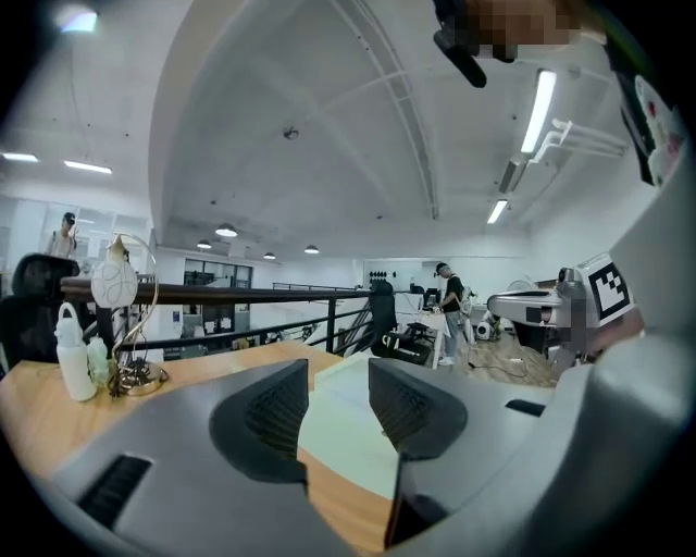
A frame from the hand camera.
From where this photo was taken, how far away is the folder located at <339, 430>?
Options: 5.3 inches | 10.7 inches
10.7 inches
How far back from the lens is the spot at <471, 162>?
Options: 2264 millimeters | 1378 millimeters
2264 millimeters
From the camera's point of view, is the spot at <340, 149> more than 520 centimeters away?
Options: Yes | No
No
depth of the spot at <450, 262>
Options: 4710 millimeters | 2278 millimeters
4710 millimeters
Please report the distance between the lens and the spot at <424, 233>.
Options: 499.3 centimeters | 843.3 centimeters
499.3 centimeters
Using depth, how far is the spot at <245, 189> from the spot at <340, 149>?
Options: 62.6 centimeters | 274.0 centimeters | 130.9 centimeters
274.0 centimeters
